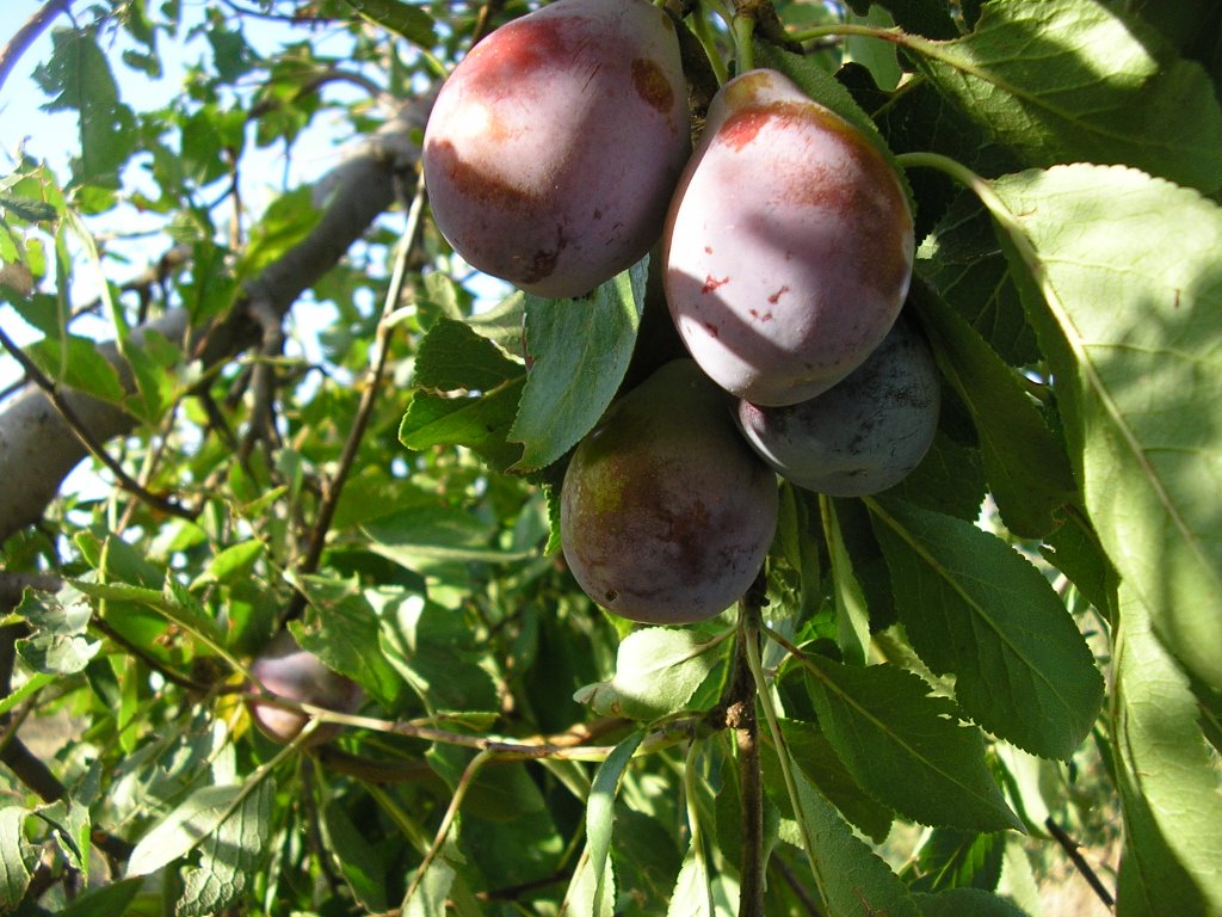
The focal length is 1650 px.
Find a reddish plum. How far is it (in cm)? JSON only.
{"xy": [784, 244], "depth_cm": 27.1}
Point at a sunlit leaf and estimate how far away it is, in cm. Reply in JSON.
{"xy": [991, 629], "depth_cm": 32.6}
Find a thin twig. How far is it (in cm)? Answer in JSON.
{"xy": [362, 406], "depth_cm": 55.0}
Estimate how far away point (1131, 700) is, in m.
0.294
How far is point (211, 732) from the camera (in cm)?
49.0
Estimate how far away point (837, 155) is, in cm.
27.3
